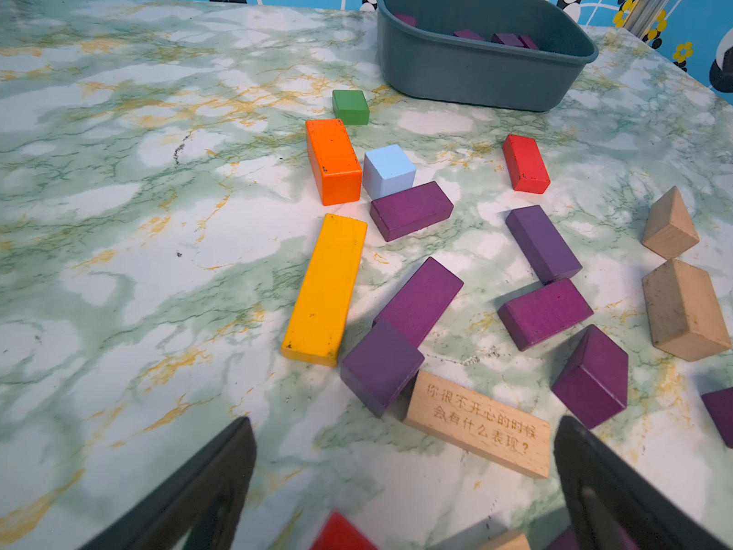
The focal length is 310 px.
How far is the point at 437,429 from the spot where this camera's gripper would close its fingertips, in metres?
0.070

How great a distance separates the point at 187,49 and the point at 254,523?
0.382 meters

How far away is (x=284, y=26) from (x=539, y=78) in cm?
30.2

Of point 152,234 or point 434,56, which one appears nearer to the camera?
point 152,234

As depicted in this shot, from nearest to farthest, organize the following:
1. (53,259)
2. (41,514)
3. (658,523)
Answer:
(658,523) → (41,514) → (53,259)

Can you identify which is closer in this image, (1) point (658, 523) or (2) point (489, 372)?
(1) point (658, 523)

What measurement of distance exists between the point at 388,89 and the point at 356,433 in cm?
31.6

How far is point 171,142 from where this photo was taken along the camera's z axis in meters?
0.253

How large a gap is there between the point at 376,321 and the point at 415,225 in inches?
3.14

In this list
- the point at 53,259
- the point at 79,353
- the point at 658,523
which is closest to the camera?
the point at 658,523

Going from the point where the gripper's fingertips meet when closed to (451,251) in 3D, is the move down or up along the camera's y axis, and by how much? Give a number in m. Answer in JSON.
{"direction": "up", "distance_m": 0.062}

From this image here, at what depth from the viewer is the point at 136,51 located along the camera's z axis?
12.12 inches

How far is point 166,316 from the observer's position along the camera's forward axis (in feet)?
0.613

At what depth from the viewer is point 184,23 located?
0.344 meters

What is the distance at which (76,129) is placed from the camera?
25.0 cm

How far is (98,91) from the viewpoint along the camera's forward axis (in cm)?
27.2

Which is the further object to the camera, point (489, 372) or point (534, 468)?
point (489, 372)

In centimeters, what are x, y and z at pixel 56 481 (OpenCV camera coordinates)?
(-13.0, 8.1, 15.1)

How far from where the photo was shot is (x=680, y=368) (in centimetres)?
19.6

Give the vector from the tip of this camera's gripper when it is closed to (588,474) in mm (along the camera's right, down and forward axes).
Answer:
(46, 3, -21)

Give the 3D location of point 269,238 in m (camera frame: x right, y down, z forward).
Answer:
(-0.065, -0.025, 0.219)

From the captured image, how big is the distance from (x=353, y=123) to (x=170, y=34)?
21.8 cm

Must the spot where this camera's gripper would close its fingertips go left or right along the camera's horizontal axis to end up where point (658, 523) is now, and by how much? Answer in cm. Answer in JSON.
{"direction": "right", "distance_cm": 4.6}

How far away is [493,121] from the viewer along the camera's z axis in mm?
326

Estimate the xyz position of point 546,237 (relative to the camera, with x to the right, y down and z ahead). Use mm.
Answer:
(141, -28, 225)

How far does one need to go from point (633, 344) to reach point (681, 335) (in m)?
0.027

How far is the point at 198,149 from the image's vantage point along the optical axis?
0.831 ft
